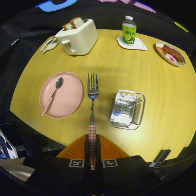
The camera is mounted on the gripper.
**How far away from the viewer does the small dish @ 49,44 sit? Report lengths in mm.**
Estimated at 458 millimetres.

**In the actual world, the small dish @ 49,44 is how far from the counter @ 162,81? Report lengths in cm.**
Looks like 71.7 centimetres.

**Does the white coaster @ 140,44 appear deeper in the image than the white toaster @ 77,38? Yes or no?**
yes

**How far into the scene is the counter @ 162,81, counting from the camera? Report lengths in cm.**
28.3 centimetres or so.

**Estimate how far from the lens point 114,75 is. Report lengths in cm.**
Looks like 32.4 centimetres.

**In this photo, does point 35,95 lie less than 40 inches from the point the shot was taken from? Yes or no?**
yes

